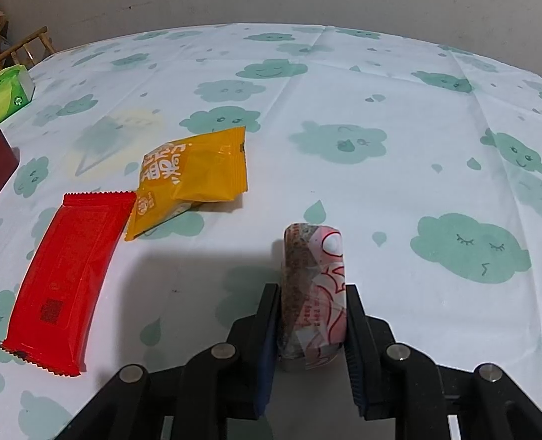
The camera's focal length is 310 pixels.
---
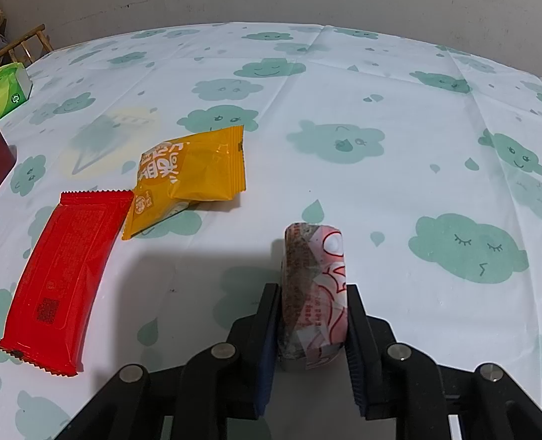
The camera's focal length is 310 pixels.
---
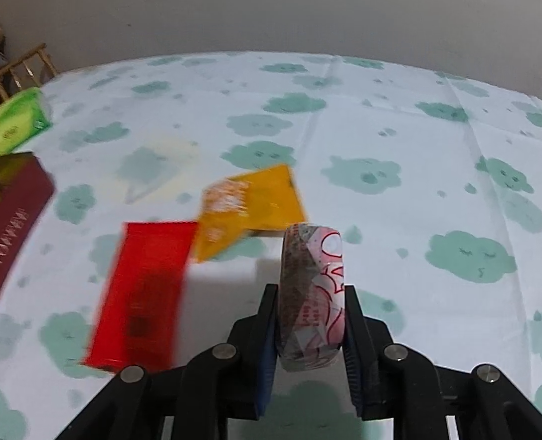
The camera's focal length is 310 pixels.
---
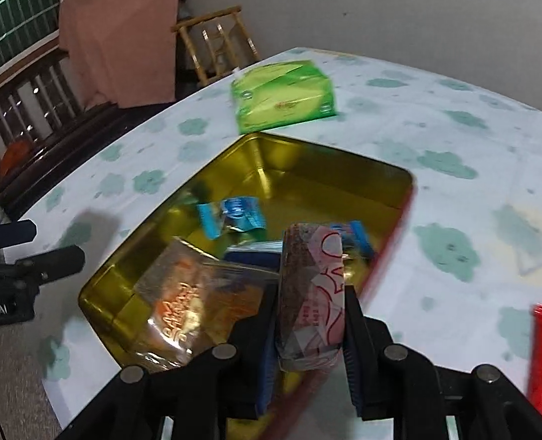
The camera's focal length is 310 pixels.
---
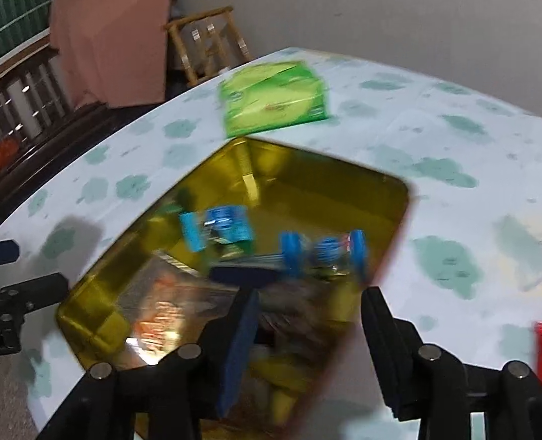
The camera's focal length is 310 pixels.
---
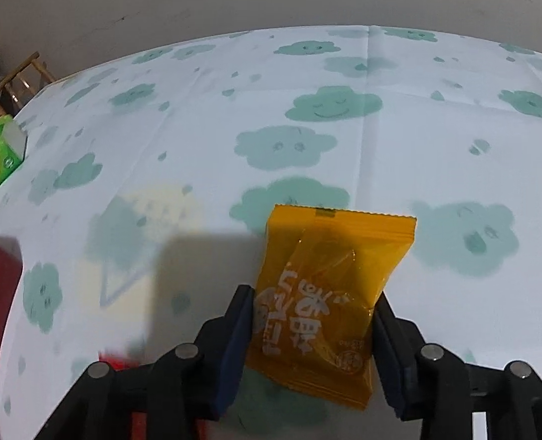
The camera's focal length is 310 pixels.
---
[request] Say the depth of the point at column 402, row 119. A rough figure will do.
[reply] Approximately 189 mm.
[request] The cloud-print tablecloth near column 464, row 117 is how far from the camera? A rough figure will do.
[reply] Approximately 180 mm.
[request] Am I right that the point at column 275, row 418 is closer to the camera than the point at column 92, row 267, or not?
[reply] Yes.
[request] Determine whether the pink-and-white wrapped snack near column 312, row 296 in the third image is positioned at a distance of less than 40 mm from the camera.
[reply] No.
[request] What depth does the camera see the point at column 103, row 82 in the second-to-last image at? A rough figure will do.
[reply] Approximately 1610 mm.
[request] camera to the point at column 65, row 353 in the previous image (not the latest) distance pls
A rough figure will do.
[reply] Approximately 206 mm.
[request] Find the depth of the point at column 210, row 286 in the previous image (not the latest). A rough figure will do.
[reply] Approximately 192 mm.
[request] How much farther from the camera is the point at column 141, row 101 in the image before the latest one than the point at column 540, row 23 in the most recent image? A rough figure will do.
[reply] 1329 mm.
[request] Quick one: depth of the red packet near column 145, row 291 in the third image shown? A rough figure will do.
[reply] Approximately 173 mm.
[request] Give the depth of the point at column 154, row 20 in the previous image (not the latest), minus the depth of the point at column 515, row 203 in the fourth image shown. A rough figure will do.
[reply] 1339 mm.
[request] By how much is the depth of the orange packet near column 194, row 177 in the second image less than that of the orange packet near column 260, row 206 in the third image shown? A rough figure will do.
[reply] 45 mm.
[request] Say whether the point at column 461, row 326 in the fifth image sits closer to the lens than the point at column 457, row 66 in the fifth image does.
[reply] Yes.
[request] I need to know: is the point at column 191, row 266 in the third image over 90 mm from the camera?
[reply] Yes.
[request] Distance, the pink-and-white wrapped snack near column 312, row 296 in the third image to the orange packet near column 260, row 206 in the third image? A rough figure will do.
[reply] Approximately 106 mm.
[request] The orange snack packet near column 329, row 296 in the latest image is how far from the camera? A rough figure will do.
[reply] Approximately 100 mm.
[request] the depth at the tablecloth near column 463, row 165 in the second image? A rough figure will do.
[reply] Approximately 177 mm.
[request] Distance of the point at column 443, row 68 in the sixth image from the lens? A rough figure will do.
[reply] Approximately 222 mm.
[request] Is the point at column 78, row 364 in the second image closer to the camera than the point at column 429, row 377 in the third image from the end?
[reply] No.
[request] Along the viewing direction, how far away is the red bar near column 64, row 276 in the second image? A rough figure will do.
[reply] Approximately 130 mm.
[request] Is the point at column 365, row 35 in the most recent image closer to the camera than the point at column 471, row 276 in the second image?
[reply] No.
